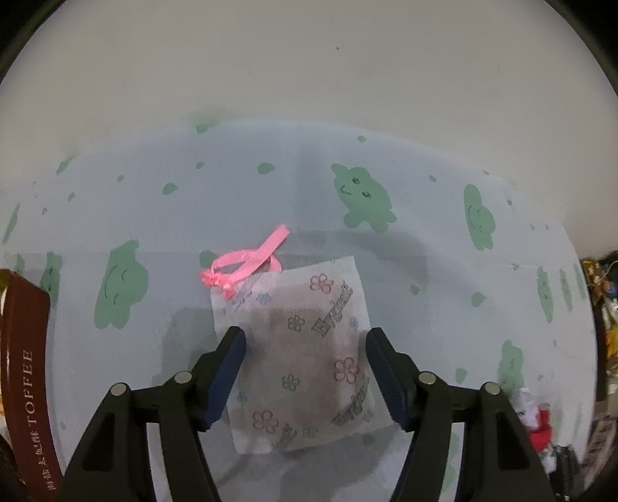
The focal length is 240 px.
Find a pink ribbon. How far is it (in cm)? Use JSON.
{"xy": [247, 263], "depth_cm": 13.7}
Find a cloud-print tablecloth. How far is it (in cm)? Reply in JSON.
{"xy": [386, 251], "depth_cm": 14.9}
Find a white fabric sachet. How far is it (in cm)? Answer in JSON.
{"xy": [305, 348], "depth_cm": 11.6}
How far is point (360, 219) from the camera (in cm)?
15.5
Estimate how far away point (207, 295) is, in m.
0.131
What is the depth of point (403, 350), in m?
0.127
